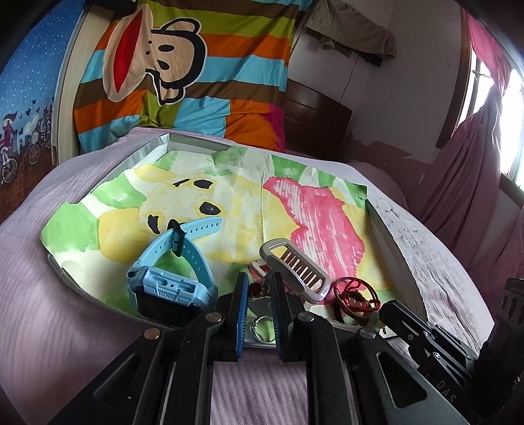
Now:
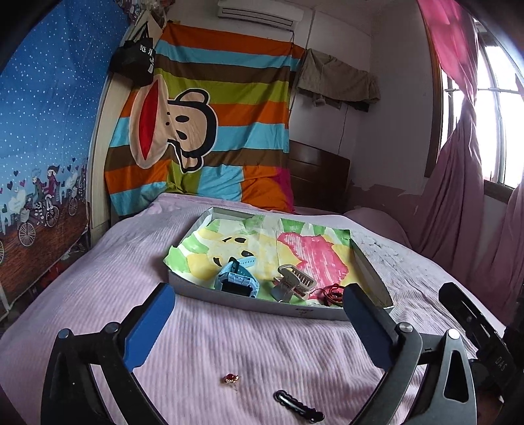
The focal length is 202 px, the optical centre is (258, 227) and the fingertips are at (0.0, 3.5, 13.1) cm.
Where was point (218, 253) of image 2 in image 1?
[160, 206]
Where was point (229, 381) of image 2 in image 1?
out of view
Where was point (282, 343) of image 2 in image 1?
[257, 417]
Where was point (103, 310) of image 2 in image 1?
out of view
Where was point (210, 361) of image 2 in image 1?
out of view
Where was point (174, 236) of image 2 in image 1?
[93, 180]
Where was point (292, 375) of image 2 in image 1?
out of view
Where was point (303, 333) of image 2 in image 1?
[299, 393]
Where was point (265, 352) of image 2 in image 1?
out of view
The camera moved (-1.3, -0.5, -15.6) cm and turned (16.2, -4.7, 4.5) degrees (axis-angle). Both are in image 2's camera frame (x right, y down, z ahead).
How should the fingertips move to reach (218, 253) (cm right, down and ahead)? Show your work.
Same point in image 1: (160, 206)
Lens distortion: too large to triangulate
Estimated depth ≈ 34.6 cm
Right of the camera ≈ -7.1 cm
Down from the camera ≈ 4.4 cm
Offset = (right, down, depth) − fingertips = (-7.1, 4.4, 34.6) − (0.0, 3.5, 13.1) = (-7.1, 0.9, 21.5) cm
Is that point where the fingertips would close? no
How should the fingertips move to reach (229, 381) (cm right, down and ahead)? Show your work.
Same point in image 1: out of view, so can't triangulate
Estimated depth ≈ 14.3 cm
Right of the camera ≈ -2.7 cm
Down from the camera ≈ 14.0 cm
Offset = (right, down, depth) − fingertips = (-2.7, 14.0, 14.3) − (0.0, 3.5, 13.1) = (-2.7, 10.5, 1.2) cm
Is that point where the fingertips would close? no
